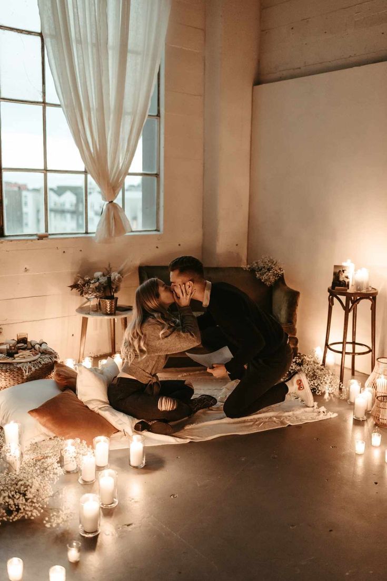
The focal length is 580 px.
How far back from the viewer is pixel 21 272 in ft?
16.2

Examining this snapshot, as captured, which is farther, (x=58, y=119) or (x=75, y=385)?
(x=58, y=119)

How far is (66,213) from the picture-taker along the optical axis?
5219mm

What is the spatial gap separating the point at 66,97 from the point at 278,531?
3.75 metres

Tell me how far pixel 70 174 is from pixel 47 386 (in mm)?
2121

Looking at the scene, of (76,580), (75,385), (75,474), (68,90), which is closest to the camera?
(76,580)

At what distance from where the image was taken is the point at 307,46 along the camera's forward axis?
17.7 feet

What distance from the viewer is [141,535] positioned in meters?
2.75

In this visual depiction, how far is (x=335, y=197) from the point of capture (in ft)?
17.1

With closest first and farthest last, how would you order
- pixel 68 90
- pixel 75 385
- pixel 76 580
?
pixel 76 580 < pixel 75 385 < pixel 68 90

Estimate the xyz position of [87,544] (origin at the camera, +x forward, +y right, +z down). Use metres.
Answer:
(2.68, -0.49, 1.18)

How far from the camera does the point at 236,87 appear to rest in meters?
5.74

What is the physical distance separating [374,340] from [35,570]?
10.8ft

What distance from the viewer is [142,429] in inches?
147

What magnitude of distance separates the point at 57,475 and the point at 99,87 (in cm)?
323

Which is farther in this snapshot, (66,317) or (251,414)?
(66,317)

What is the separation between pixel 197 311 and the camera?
5.40 meters

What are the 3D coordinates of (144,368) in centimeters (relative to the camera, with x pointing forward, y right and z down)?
(379, -32, 51)

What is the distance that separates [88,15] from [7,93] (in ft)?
3.09

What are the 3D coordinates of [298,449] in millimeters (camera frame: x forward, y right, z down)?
(3678, 670, 1010)

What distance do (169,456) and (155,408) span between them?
1.11ft

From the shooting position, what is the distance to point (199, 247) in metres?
6.07

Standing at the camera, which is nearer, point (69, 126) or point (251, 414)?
point (251, 414)
